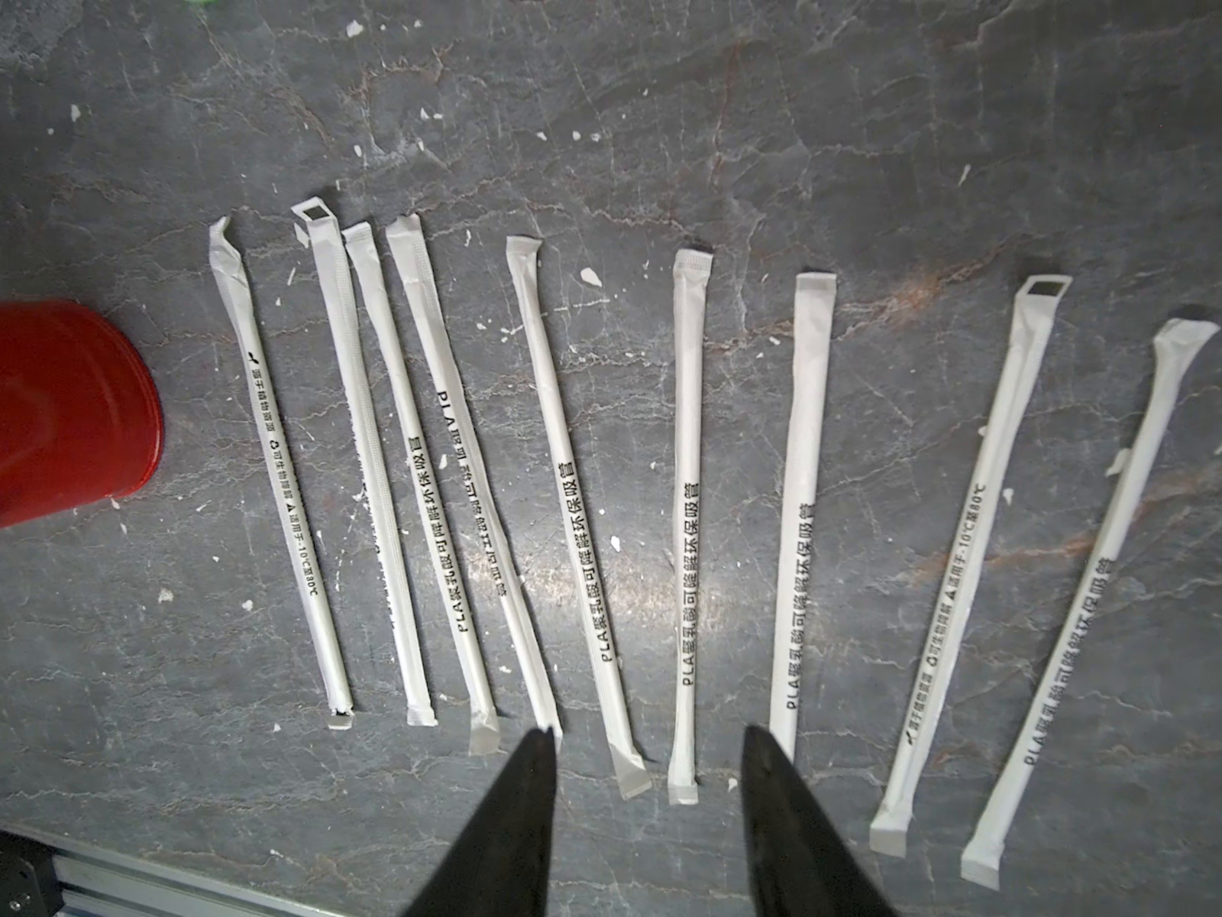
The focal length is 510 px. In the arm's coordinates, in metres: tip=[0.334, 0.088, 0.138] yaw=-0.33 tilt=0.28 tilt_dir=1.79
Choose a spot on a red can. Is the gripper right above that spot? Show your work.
Red can: at (52, 393)
Going straight down, the gripper lands at: (703, 514)
Gap right in the image ≈ -0.268 m
Gap up in the image ≈ 0.047 m
Image right, in the arm's axes = (cos(yaw), sin(yaw)) = (cos(-0.33), sin(-0.33)) = (0.946, -0.324)
Image up, in the arm's axes = (-sin(yaw), cos(yaw)) = (0.324, 0.946)
Move = gap right × image right + gap up × image up = -0.268 × (0.946, -0.324) + 0.047 × (0.324, 0.946) = (-0.238, 0.131) m
New position = tip + move = (0.334, 0.088) + (-0.238, 0.131) = (0.096, 0.219) m
Distance to move = √((-0.238)² + 0.131²) = 0.272 m
Lined up (within 0.02 m)? 0.272 ≥ 0.02, so no
